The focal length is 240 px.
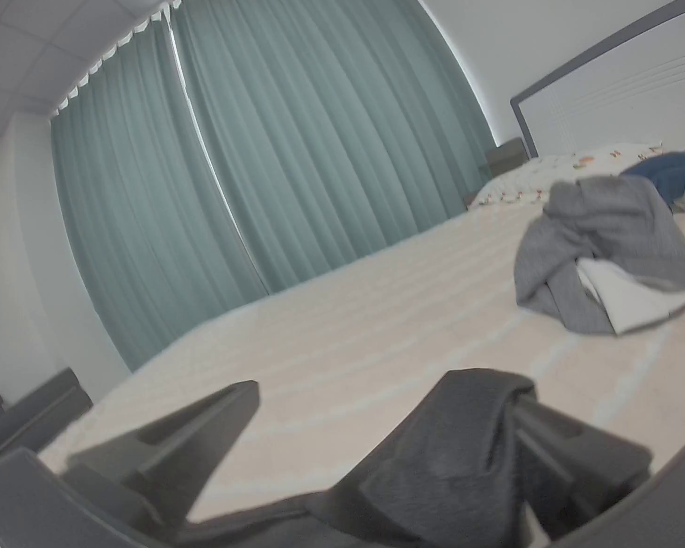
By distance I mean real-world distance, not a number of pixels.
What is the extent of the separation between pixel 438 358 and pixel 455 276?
240mm

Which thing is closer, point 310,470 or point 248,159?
point 310,470

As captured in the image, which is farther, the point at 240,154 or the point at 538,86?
the point at 240,154

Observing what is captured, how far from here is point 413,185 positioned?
52.17 inches

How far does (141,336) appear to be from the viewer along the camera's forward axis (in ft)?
5.335

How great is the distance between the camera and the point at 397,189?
52.35 inches

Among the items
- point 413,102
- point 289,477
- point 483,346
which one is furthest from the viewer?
point 413,102

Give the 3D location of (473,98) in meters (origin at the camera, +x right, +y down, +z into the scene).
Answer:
(0.814, -1.089, 1.169)

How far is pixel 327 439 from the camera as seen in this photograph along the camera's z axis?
21.5cm

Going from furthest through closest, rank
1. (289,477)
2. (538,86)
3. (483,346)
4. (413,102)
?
(413,102) > (538,86) > (483,346) > (289,477)

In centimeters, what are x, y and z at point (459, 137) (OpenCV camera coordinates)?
(72.8, -84.9, 127.6)

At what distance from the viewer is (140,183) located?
133.3 centimetres

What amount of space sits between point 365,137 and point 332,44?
0.664 meters

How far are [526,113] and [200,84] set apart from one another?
6.316ft

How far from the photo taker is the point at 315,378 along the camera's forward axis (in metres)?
0.333

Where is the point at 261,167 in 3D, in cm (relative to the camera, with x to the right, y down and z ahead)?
(-47.9, -61.9, 130.9)

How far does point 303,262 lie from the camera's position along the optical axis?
143.7 cm

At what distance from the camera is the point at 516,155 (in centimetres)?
103.0

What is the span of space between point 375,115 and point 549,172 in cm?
100.8

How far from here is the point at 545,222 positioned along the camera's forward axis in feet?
0.863

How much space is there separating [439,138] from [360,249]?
33.18 inches

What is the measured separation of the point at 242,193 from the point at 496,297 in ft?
4.642
